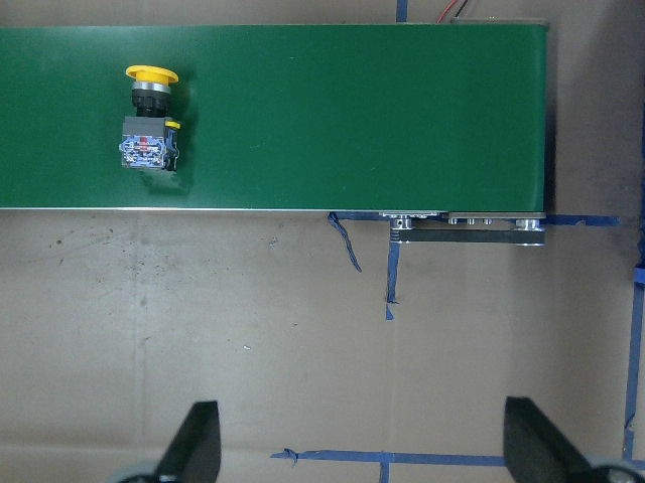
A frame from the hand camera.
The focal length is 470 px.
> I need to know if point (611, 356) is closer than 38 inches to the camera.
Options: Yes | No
Yes
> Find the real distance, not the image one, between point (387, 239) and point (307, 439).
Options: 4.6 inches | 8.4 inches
8.4 inches
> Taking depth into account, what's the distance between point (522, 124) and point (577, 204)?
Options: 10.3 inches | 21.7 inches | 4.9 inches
4.9 inches
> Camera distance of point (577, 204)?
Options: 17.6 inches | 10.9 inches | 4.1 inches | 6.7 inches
17.6 inches
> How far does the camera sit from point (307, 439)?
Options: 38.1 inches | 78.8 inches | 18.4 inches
18.4 inches
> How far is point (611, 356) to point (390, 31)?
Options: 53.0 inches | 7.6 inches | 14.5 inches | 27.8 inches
14.5 inches
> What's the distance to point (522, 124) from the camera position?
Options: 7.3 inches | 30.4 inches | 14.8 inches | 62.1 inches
14.8 inches
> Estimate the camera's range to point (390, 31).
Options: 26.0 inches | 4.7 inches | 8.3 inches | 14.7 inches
14.7 inches
